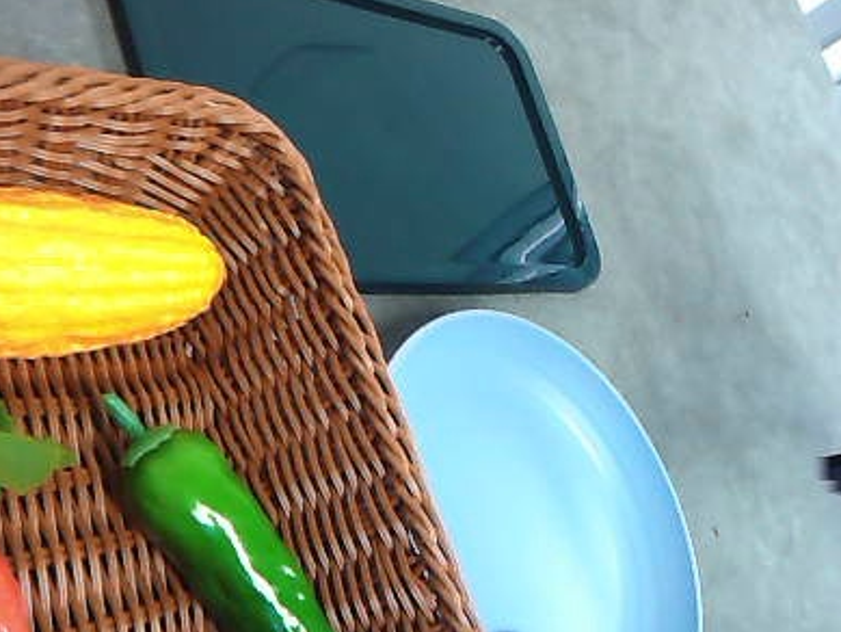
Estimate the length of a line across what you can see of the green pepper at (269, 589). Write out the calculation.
Actual size ≈ 3.1 cm
Edges: (220, 623), (304, 567)
Size in the image = √((304 - 220)² + (623 - 567)²) = 101 px
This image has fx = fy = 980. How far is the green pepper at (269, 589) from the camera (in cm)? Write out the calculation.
Distance from the camera = focal length · actual size / size in the image = 980 · 3.1 / 101 = 30.1 cm
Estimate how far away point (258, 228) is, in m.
0.334
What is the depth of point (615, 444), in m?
0.480
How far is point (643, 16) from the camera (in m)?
0.726
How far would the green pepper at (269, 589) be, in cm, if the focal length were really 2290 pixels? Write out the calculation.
Distance from the camera = focal length · actual size / size in the image = 2290 · 3.1 / 101 = 70.3 cm
